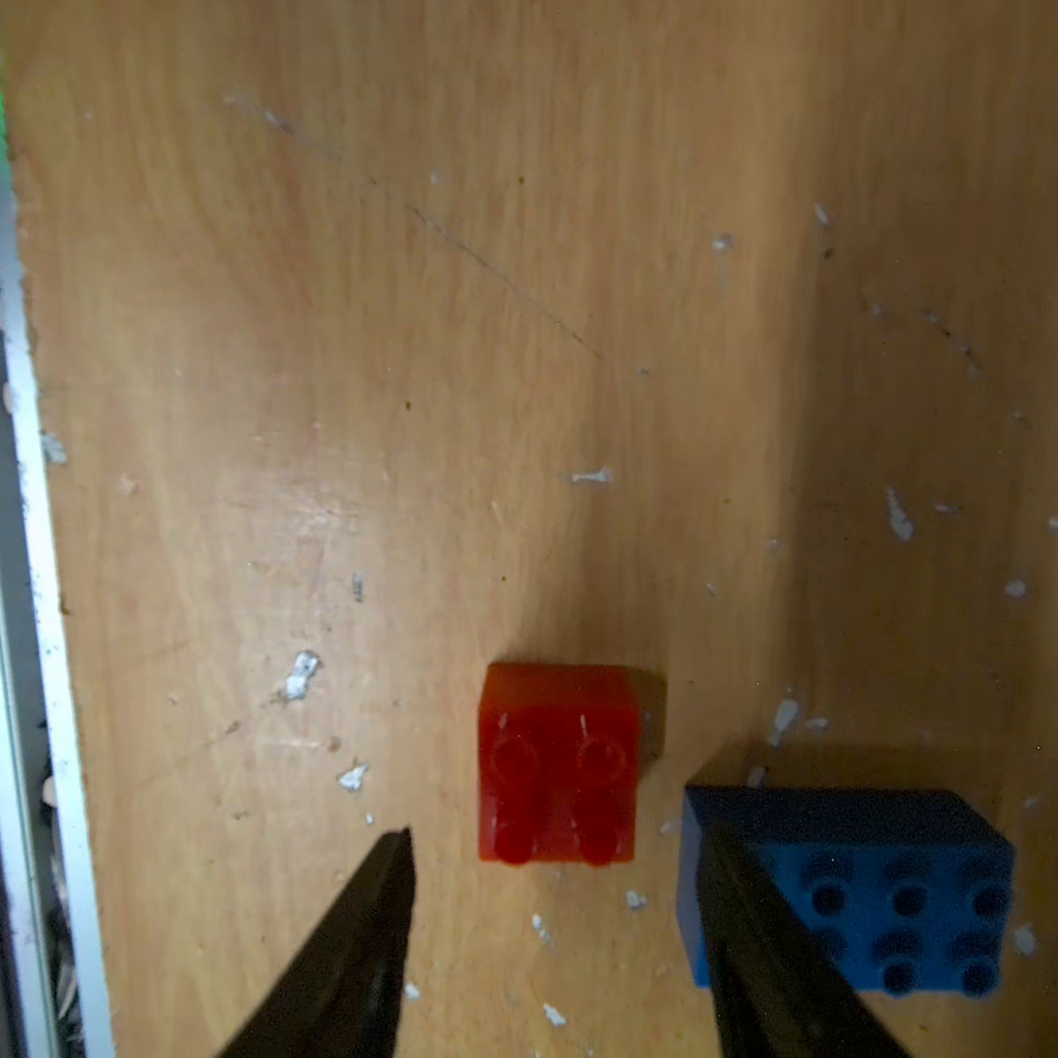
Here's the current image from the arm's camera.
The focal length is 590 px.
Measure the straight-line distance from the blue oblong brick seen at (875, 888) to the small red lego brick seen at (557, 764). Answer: About 7.0 cm, straight-line.
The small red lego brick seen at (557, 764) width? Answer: Maybe 3.1 cm.
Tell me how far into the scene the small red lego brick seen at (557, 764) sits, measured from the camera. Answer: Its depth is about 11.5 cm.
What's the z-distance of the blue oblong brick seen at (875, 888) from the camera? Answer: Roughly 12.1 cm from the viewpoint.
